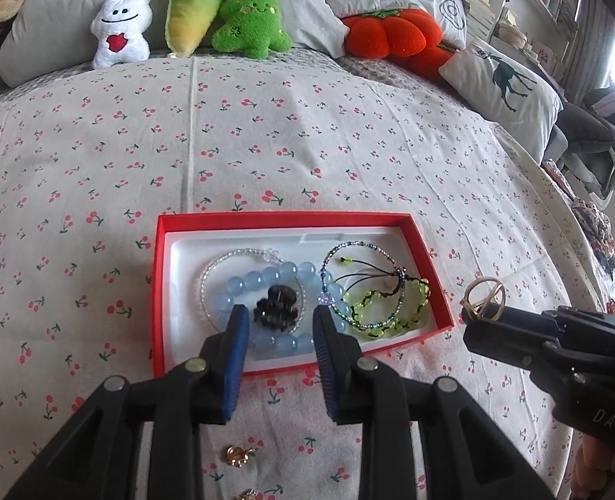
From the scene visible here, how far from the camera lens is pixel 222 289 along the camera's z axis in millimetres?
149

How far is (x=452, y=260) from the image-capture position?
26.6 centimetres

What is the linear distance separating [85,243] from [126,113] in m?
0.173

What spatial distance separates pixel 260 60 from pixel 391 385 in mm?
531

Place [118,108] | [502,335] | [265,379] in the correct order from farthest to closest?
1. [118,108]
2. [265,379]
3. [502,335]

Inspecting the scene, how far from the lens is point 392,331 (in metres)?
0.166

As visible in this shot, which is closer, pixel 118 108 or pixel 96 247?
pixel 96 247

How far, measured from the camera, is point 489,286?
0.846ft

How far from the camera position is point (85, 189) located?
7.32 inches

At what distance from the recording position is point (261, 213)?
162 millimetres

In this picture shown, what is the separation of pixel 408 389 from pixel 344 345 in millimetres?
29

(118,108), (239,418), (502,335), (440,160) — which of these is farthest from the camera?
(440,160)

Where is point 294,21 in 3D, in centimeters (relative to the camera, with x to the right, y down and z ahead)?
(-1.3, -52.4, 46.3)

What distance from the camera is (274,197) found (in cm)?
23.3

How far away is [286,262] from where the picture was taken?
0.532 ft

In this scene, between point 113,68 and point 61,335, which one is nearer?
point 61,335

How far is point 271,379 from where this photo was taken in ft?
0.534

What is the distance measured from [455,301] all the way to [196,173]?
0.277 m

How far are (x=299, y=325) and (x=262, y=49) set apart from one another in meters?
0.519

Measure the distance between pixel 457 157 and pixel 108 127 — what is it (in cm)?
51.0

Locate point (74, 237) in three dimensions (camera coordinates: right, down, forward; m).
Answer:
(-0.189, -0.010, 0.162)

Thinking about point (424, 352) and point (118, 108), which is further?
point (118, 108)

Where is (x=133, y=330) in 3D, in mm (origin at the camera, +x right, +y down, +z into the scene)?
(-113, 54, 147)
